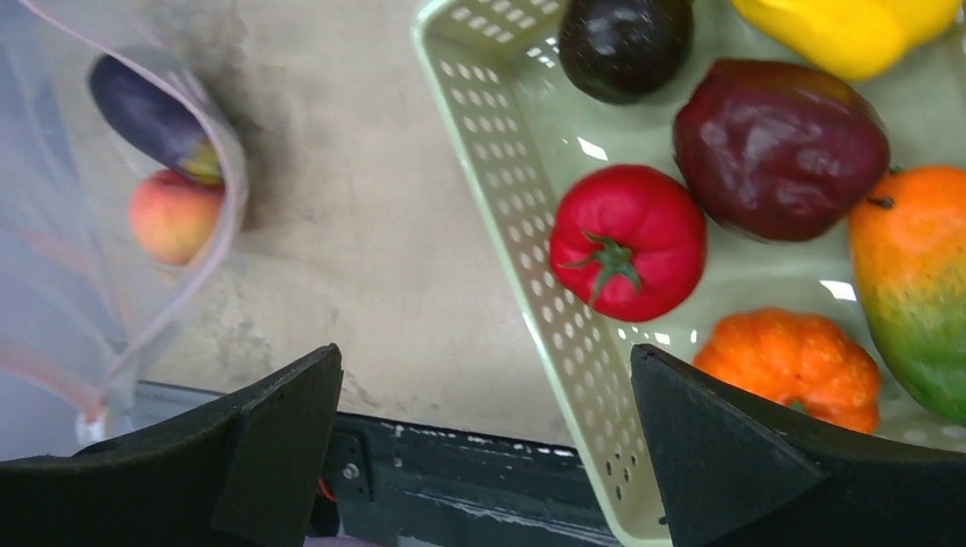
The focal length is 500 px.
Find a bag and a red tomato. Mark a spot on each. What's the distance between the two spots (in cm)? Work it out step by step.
Bag: pixel (91, 296), depth: about 57.7 cm
Red tomato: pixel (629, 236), depth: about 22.8 cm
Offset in the image plane: about 53.8 cm
Depth offset = 57.7 - 22.8 = 34.9 cm
Distance = sqrt(offset in the image plane^2 + depth offset^2) = sqrt(53.8^2 + 34.9^2) = 64.1 cm
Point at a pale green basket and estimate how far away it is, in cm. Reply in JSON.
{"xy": [534, 136], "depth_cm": 30.3}
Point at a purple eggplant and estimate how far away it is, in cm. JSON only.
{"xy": [146, 114], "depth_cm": 35.8}
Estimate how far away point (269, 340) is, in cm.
47.0
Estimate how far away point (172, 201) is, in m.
0.361
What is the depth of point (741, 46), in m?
0.245
